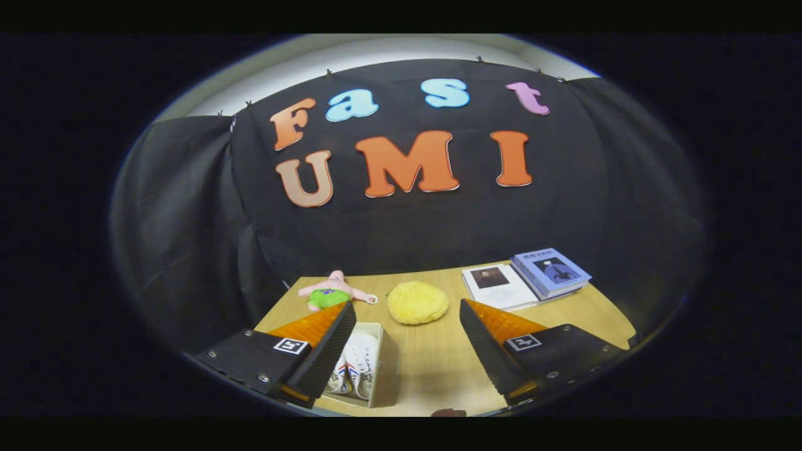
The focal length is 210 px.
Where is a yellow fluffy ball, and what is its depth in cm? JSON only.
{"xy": [416, 299], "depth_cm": 51.2}
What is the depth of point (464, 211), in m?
0.771
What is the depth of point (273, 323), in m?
0.547
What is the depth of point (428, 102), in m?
0.611
